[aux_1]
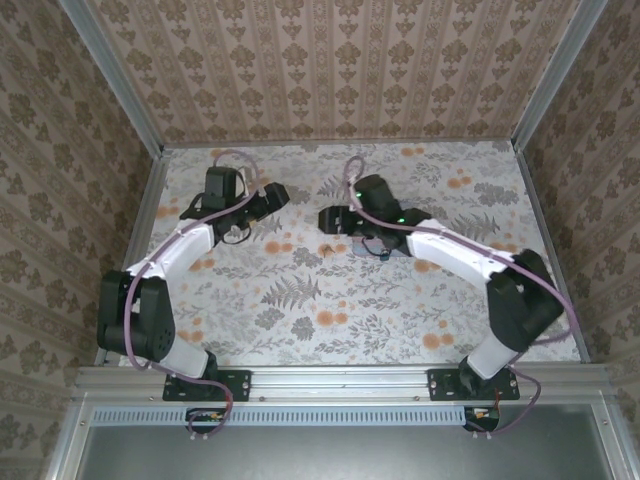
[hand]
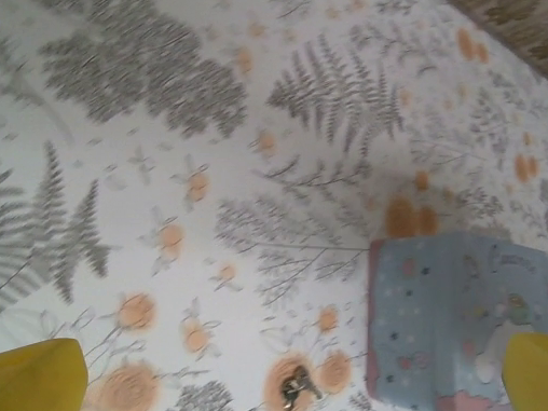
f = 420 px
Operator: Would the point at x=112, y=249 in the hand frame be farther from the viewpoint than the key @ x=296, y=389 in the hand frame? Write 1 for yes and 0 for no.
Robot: 0
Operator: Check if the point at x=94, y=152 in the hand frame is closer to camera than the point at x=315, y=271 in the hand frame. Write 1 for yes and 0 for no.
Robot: 1
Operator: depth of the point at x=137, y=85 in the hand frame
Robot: 23.8 centimeters
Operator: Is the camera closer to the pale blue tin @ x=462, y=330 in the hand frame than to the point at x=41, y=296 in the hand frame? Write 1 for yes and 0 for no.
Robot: 0
